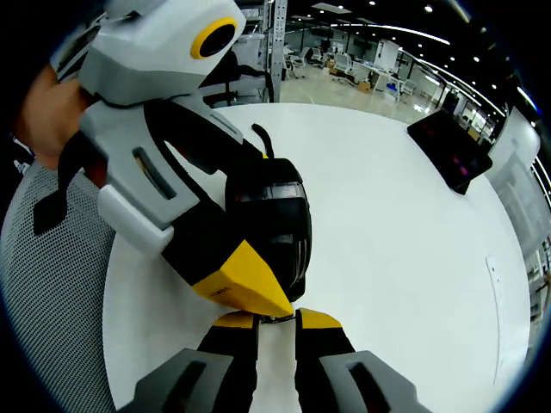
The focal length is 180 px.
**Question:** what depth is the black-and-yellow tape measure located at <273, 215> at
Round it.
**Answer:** It's about 0.08 m away.

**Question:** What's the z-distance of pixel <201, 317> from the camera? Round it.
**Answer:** The depth is 0.13 m.

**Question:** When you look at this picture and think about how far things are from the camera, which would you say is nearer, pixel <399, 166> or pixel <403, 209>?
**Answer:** Pixel <403, 209> is nearer.

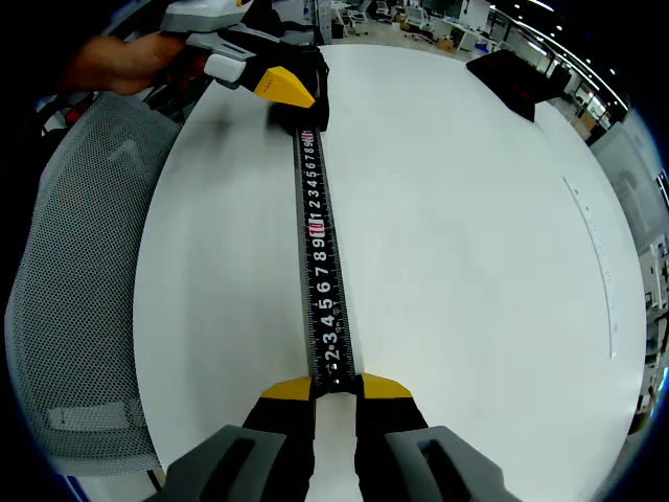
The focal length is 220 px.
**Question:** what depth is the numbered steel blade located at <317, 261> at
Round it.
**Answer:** It's about 0.13 m away.

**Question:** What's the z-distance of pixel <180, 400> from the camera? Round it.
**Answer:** The depth is 0.12 m.

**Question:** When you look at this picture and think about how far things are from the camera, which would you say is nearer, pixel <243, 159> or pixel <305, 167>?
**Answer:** Pixel <305, 167> is nearer.

